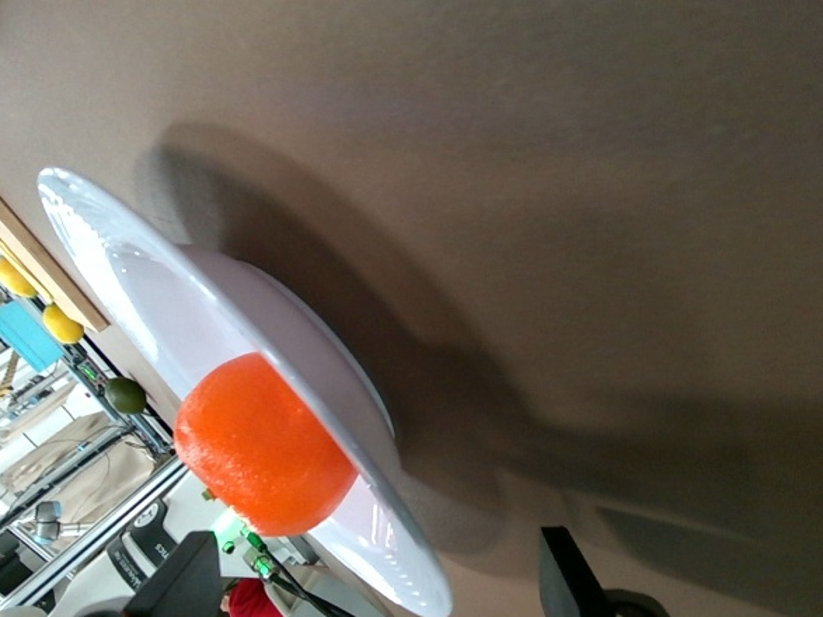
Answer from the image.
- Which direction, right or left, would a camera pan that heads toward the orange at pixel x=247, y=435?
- left
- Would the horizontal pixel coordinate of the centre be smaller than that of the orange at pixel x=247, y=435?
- no
